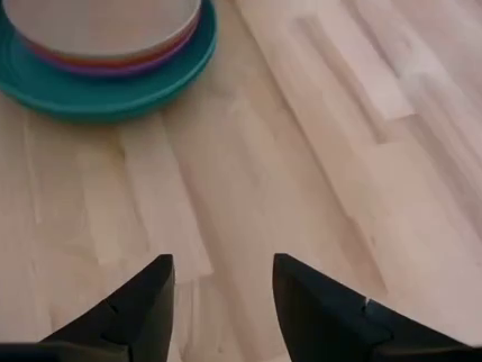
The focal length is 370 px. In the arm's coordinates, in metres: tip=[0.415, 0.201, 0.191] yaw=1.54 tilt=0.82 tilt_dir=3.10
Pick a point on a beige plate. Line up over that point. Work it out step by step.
Beige plate: pixel (63, 27)
Going straight down, the gripper lands at: (207, 339)
Error right in the image ~ -0.155 m
Error up in the image ~ 0.314 m
Image right, in the arm's axes = (cos(yaw), sin(yaw)) = (cos(1.54), sin(1.54)) = (0.031, 1.000)
Image up, in the arm's axes = (-sin(yaw), cos(yaw)) = (-1.000, 0.031)
Move = error right * image right + error up * image up = -0.155 * (0.031, 1.000) + 0.314 * (-1.000, 0.031) = (-0.319, -0.145) m
Goal = tip + move = (0.415, 0.201) + (-0.319, -0.145) = (0.096, 0.056) m
Length of the move = sqrt((-0.319)**2 + (-0.145)**2) = 0.350 m
Lined up already (within 0.02 m)? 0.350 >= 0.02, so no
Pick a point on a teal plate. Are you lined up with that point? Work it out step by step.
Teal plate: pixel (73, 97)
Going straight down, the gripper lands at: (207, 339)
Error right in the image ~ -0.137 m
Error up in the image ~ 0.233 m
Image right, in the arm's axes = (cos(yaw), sin(yaw)) = (cos(1.54), sin(1.54)) = (0.031, 1.000)
Image up, in the arm's axes = (-sin(yaw), cos(yaw)) = (-1.000, 0.031)
Move = error right * image right + error up * image up = -0.137 * (0.031, 1.000) + 0.233 * (-1.000, 0.031) = (-0.237, -0.130) m
Goal = tip + move = (0.415, 0.201) + (-0.237, -0.130) = (0.178, 0.071) m
Length of the move = sqrt((-0.237)**2 + (-0.130)**2) = 0.270 m
Lined up (within 0.02 m)? 0.270 >= 0.02, so no
